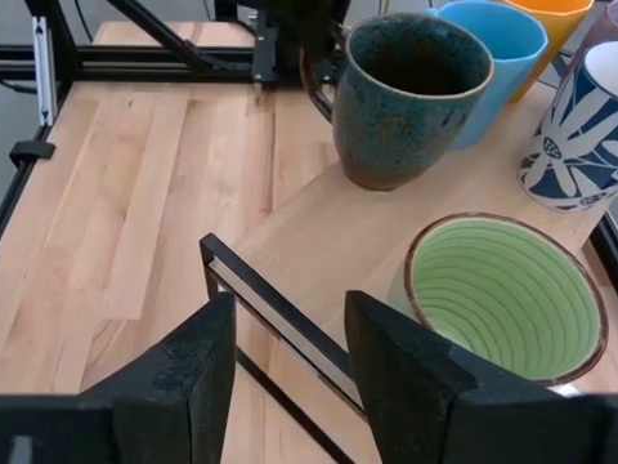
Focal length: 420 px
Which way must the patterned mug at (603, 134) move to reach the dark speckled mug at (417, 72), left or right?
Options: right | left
left
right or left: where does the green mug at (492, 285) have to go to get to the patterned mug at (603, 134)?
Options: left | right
right
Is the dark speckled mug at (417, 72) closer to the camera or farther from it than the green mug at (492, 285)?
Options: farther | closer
farther
